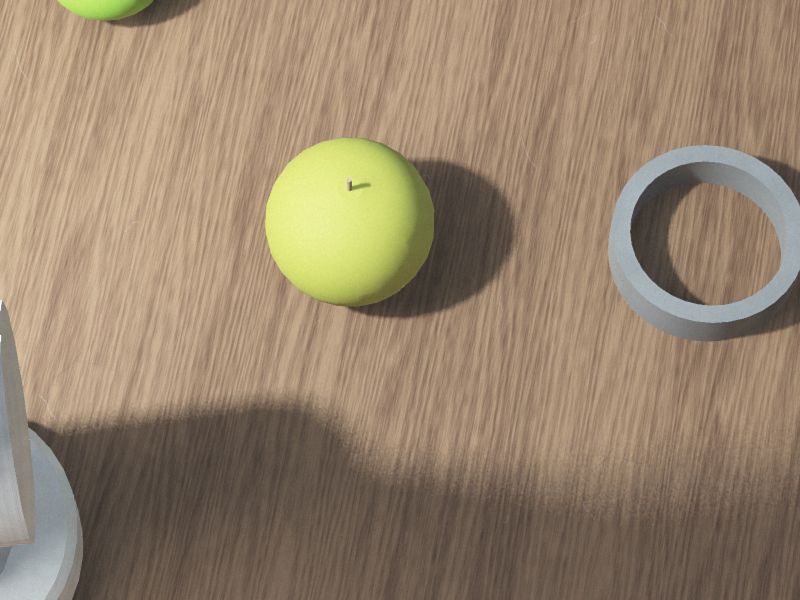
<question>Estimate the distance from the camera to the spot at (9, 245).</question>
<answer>1.34 metres</answer>
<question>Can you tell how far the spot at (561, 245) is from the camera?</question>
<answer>1.34 metres</answer>
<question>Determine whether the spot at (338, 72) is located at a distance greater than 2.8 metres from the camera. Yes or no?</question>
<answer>No</answer>
